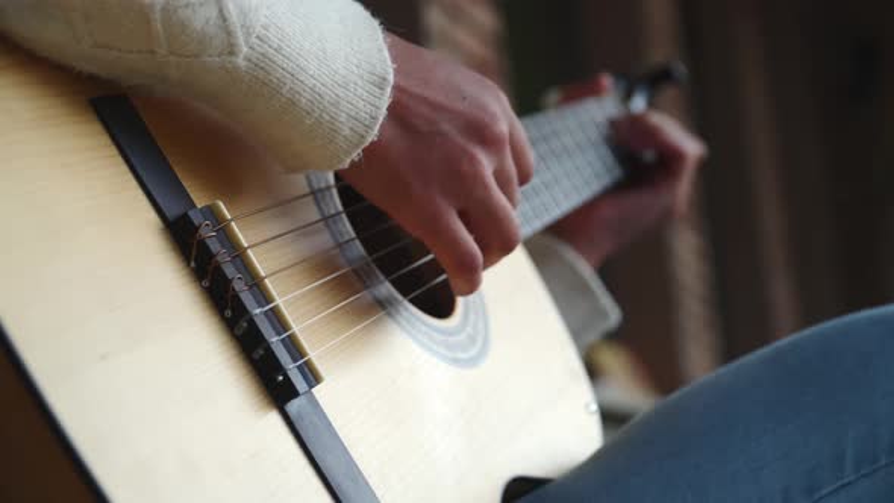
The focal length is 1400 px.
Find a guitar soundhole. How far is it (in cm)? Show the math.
Position in the image: (397, 256)
Endpoints: (337, 178), (449, 315)
Apparent span = √((449 − 337)² + (315 − 178)²) = 177 px
Actual span ≈ 8.2 cm
Distance from the camera = focal length × actual span / apparent span = 1400 × 8.2 / 177 = 64.9 cm
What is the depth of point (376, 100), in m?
0.572
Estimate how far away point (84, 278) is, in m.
0.498
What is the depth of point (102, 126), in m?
0.532
